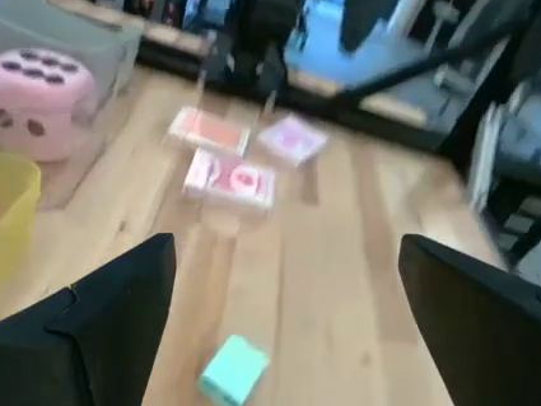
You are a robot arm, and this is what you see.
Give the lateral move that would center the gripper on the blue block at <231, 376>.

Maybe 2.8 centimetres left.

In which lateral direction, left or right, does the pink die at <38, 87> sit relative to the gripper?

Left for the pink die at <38, 87>.

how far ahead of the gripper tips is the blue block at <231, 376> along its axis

11.5 centimetres.

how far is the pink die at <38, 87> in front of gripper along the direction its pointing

Something like 25.8 centimetres.

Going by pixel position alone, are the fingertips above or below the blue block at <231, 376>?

In the photo, the fingertips are above the blue block at <231, 376>.

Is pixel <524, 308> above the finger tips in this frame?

No.

